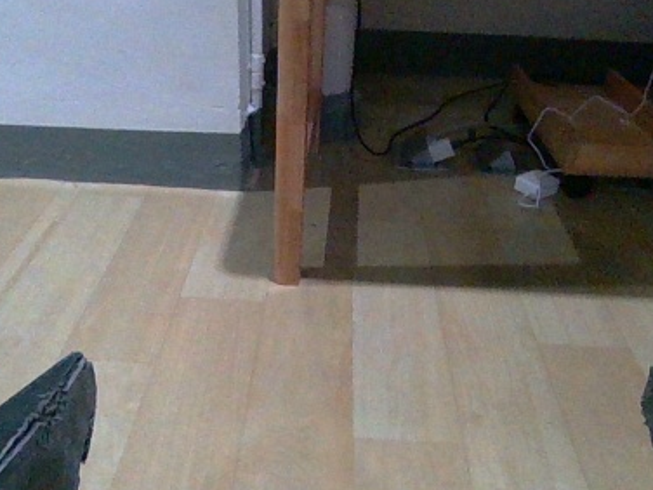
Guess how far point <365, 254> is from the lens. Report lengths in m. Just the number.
1.102
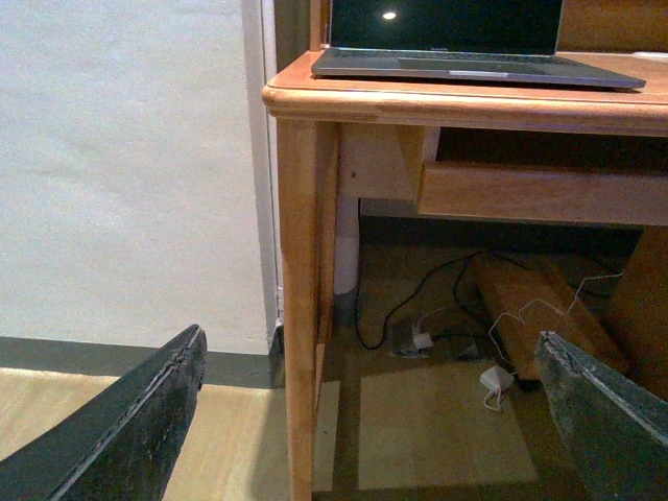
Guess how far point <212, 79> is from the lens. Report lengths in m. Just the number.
0.634
